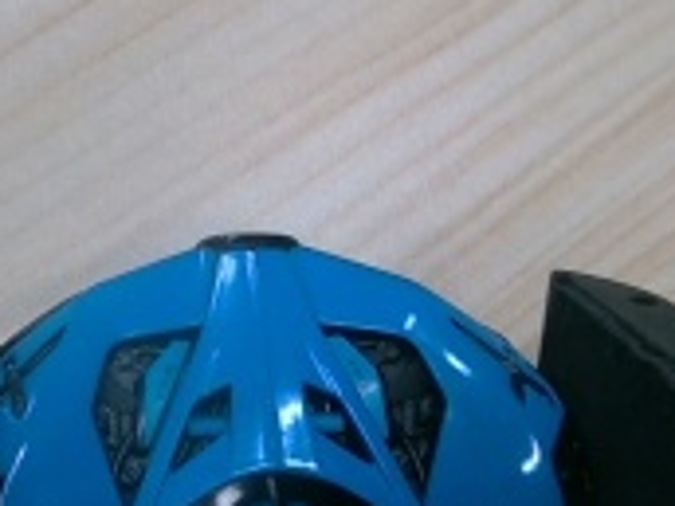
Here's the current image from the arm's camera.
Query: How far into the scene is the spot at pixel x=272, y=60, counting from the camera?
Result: It's 13.5 centimetres away.
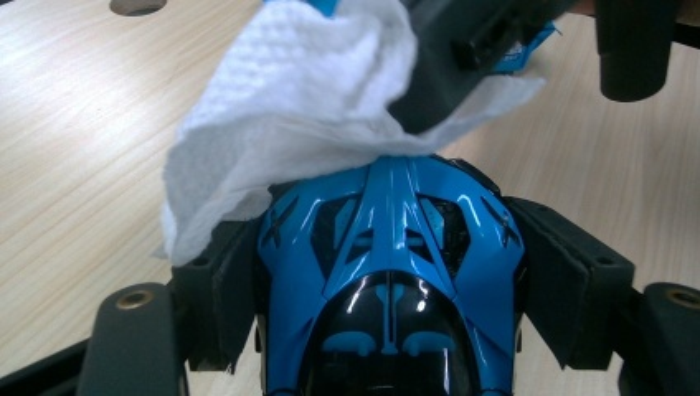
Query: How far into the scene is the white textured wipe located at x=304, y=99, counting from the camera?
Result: It's 7.6 centimetres away.
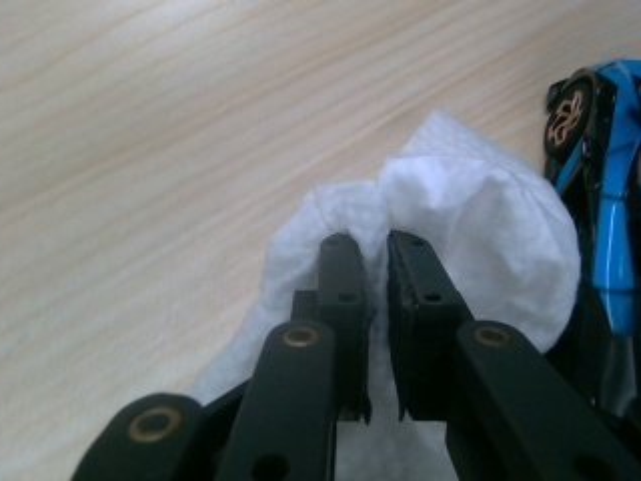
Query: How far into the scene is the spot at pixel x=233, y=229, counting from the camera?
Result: It's 11.8 centimetres away.
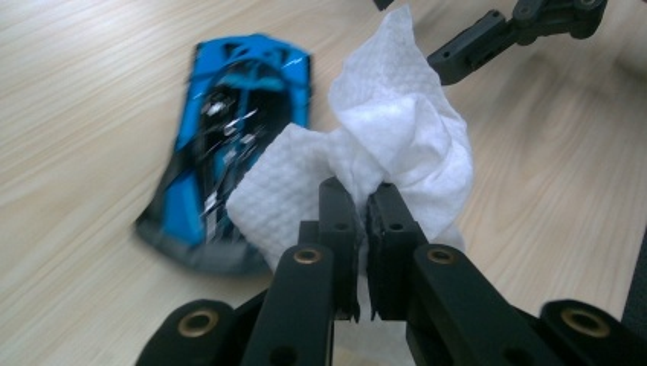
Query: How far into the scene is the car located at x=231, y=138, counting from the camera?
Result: It's 15.1 centimetres away.
